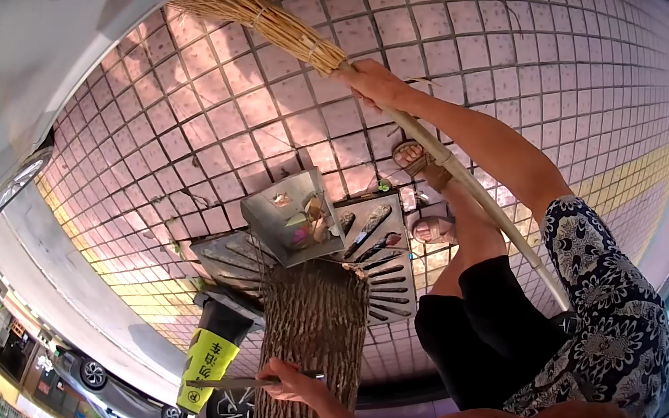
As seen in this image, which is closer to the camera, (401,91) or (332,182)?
(401,91)

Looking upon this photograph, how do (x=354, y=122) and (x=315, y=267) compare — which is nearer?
(x=354, y=122)

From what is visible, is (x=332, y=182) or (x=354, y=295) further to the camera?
(x=354, y=295)

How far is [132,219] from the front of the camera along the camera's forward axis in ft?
3.010

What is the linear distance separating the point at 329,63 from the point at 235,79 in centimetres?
36.8

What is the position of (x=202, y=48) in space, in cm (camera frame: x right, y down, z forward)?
(-36.4, -44.9, 58.0)

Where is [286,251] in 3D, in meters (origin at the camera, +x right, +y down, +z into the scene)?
(-0.166, 0.149, 0.916)

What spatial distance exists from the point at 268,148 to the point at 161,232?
2.084ft

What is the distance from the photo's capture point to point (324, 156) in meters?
0.787

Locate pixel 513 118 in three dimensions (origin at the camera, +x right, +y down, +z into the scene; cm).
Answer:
(59.3, -29.1, 69.5)

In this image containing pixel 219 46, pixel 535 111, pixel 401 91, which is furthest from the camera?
pixel 535 111

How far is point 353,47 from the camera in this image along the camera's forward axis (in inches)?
23.47

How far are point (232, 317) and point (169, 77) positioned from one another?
96.9 centimetres

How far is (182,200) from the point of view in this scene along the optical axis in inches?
34.34

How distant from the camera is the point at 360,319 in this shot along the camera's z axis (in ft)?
2.976

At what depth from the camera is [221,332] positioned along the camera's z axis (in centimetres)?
98.5

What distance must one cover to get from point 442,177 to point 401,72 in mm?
321

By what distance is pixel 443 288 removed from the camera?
54.7 centimetres

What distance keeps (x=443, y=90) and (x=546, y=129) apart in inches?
17.78

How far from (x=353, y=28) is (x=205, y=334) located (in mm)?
1223

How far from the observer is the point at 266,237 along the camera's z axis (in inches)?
34.68

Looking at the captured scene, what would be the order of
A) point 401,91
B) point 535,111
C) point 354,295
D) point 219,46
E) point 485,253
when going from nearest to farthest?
point 401,91, point 485,253, point 219,46, point 535,111, point 354,295

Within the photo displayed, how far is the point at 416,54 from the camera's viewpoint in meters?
0.608
